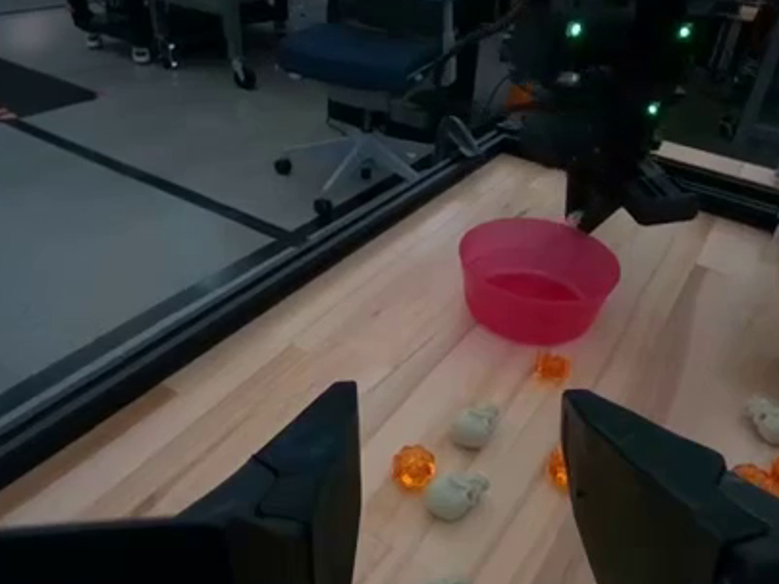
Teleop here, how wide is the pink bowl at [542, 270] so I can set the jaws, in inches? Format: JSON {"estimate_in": 4.4}
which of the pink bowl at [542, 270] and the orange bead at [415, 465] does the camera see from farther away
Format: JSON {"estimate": "pink bowl"}
